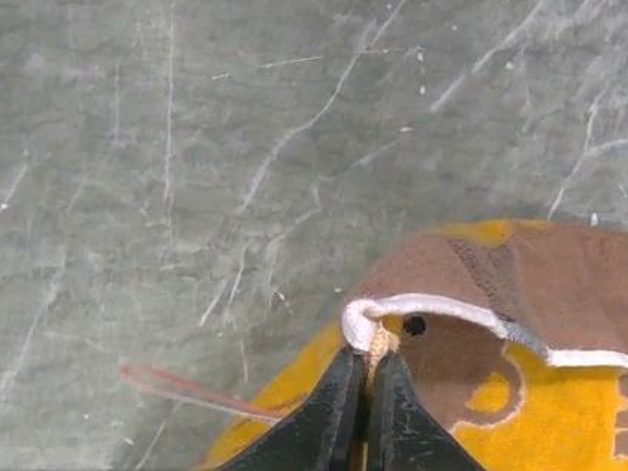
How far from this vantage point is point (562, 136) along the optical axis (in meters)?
0.318

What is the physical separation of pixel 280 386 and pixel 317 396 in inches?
8.08

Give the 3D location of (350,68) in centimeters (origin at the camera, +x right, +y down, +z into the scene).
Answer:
(1.8, -7.9, 31.3)

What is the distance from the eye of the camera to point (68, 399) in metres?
0.304

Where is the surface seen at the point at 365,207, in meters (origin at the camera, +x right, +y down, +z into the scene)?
(0.026, -0.013, 0.312)

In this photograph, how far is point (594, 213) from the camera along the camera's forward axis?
319 mm

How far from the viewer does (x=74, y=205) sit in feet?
1.001

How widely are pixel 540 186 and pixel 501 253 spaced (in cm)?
4.7

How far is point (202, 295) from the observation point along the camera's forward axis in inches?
12.11

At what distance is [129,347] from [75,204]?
6.8 cm

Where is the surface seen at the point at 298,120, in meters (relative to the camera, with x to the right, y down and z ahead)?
(-0.006, -0.053, 0.311)

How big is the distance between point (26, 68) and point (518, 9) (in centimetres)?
22.9

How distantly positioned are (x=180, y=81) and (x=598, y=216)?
0.704ft

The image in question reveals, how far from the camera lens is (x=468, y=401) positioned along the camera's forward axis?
1.016 feet

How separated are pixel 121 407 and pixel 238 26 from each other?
18.3 cm

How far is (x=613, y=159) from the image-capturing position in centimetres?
32.0

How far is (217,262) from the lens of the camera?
1.011 feet

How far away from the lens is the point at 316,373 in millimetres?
306
